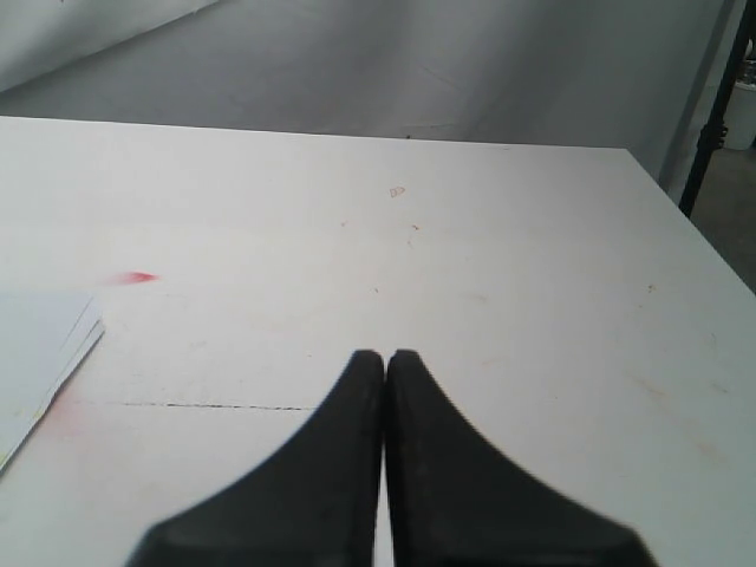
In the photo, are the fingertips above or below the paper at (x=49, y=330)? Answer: Below
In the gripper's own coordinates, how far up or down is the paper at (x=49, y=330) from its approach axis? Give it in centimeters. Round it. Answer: Down by 10 centimeters
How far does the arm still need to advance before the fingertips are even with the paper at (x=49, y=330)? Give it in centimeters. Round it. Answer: 24 centimeters
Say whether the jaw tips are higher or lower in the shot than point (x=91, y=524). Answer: Higher
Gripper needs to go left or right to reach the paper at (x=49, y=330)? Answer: Left
